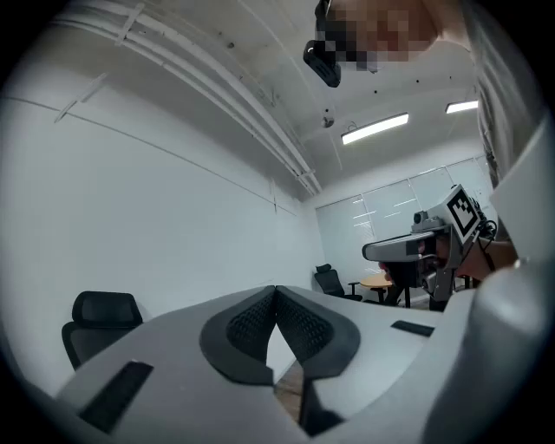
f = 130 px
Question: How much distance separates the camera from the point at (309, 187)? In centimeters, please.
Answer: 260.3 cm.

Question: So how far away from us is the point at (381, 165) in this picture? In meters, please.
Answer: 2.049 m.

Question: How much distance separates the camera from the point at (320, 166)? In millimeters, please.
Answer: 2827 mm.

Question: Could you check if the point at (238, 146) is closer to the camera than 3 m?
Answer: Yes.

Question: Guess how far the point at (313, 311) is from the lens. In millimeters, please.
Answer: 64 mm.

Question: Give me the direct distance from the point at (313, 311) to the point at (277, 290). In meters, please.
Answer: 0.041 m.

